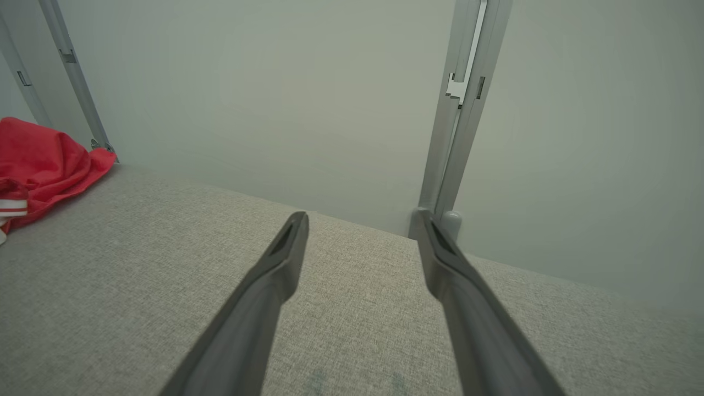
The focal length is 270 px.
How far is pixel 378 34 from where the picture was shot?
0.417m

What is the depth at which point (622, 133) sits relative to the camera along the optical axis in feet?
1.232

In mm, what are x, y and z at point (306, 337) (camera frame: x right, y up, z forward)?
(-29, -89, 171)

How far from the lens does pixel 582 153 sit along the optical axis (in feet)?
1.337

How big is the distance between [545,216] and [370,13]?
449 millimetres

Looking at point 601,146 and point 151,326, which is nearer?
point 151,326

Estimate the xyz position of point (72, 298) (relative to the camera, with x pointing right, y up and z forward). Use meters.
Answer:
(-0.199, -0.073, 0.183)

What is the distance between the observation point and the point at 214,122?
1.954 ft

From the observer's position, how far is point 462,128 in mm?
451

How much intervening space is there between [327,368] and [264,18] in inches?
20.52

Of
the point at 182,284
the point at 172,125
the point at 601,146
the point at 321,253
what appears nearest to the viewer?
the point at 182,284

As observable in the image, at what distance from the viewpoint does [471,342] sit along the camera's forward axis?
0.063 metres

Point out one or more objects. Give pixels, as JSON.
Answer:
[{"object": "garment", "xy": [38, 165]}]

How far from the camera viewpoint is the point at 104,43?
1.909ft

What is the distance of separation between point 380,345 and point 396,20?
42.7cm

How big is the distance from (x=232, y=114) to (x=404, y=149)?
365mm

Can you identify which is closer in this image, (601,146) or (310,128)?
(601,146)

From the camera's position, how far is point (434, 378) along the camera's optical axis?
155mm
